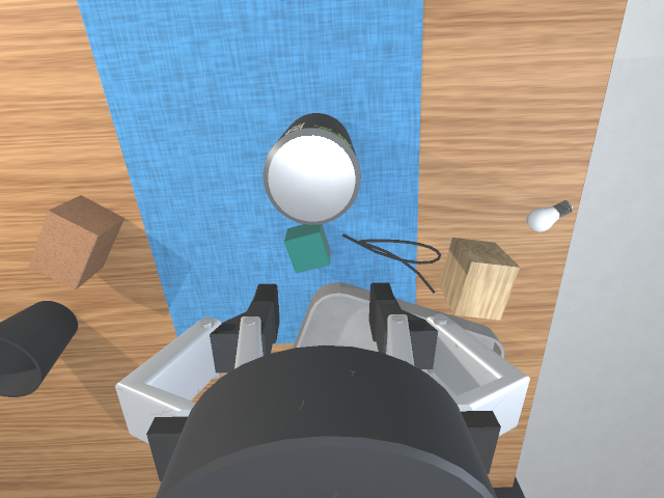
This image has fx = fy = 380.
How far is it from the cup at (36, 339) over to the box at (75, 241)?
0.120 metres

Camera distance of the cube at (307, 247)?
0.364 metres

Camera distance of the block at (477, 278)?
0.354 metres

